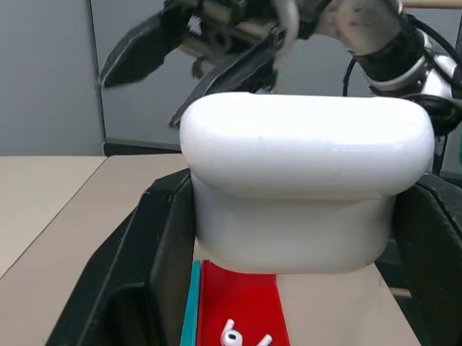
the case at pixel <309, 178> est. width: 47 mm
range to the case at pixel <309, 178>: 75 mm
